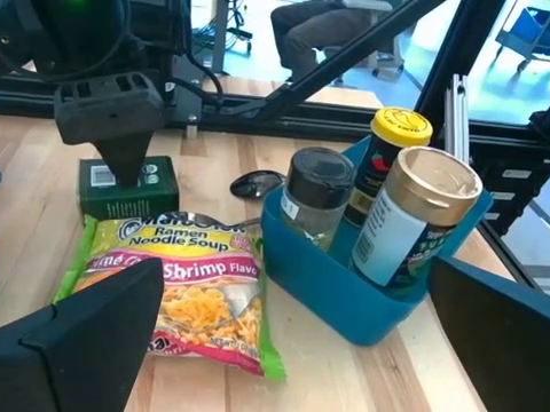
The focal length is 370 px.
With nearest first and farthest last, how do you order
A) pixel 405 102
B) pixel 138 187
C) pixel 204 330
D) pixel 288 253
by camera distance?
pixel 204 330
pixel 288 253
pixel 138 187
pixel 405 102

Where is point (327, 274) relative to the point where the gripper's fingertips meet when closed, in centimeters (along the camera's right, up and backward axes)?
(2.6, -2.5, -13.6)

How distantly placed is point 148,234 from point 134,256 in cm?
2.2

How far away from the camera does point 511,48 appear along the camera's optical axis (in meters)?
3.629

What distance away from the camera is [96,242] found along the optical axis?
0.877 feet

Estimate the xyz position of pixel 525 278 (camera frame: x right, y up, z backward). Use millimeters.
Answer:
(238, -69, -353)

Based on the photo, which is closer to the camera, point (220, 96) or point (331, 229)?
point (331, 229)

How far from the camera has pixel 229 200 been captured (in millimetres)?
370

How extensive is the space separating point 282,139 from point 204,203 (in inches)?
6.52

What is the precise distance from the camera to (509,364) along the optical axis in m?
0.078

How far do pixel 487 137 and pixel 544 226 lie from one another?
5.647ft

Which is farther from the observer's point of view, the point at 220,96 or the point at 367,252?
the point at 220,96

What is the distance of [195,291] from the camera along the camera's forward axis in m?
0.232

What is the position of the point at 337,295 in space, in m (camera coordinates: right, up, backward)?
(0.042, -0.060, -0.250)

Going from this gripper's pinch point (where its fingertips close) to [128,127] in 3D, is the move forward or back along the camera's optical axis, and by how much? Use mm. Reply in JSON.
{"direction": "forward", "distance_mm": 88}

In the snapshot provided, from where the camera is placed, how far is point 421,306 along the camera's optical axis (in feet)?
1.006

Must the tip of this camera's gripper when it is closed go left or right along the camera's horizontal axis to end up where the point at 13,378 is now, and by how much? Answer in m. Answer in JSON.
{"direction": "left", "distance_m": 0.045}

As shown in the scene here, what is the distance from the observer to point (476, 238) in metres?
0.390

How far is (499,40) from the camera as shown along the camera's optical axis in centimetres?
370.0

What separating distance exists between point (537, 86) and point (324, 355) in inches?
162.68

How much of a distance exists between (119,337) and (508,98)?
363.3cm

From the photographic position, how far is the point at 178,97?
454 millimetres

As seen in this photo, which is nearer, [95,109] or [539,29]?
[95,109]

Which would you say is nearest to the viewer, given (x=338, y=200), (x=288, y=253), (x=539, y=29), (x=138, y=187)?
(x=338, y=200)

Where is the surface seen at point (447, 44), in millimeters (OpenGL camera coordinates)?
(204, 192, -441)

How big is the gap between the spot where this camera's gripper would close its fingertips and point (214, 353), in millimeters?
126

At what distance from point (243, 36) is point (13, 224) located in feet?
10.580
